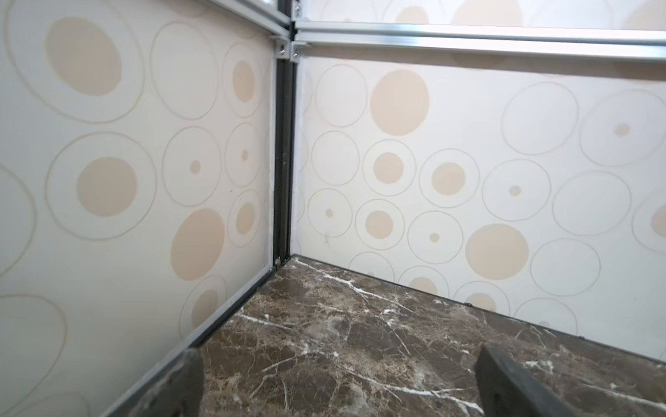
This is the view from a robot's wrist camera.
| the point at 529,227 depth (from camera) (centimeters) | 48 |
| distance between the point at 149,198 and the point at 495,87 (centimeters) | 52 |
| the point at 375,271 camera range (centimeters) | 60 |
